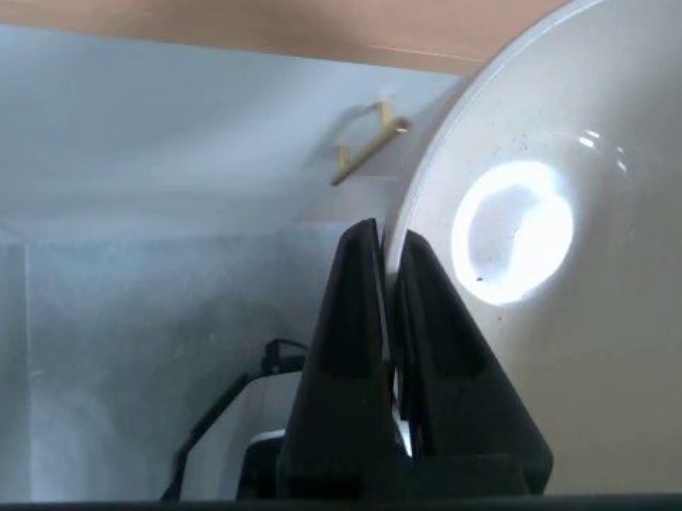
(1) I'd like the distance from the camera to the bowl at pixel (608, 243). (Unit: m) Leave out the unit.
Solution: 0.165
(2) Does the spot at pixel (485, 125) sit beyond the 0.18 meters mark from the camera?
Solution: Nope.
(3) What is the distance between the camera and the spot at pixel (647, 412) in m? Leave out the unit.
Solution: 0.150
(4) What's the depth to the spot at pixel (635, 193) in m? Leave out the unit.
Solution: 0.159
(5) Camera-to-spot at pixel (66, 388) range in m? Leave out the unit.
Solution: 0.817
